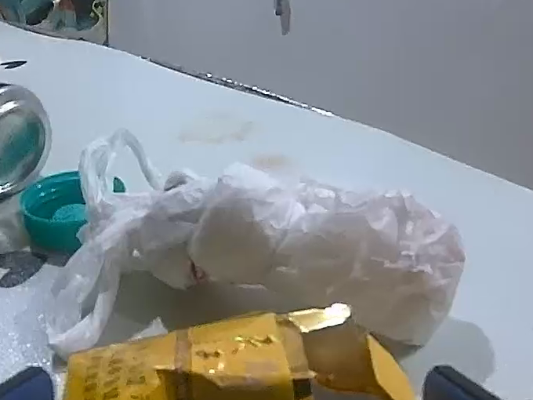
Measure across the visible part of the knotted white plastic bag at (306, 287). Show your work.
True size ≈ 13.4 cm
Edges: (81, 240), (445, 316)
Apparent size = √((445 - 81)² + (316 - 240)²) = 372 px
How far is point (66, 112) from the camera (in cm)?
40.1
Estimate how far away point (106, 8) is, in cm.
137.4
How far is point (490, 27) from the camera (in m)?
0.779
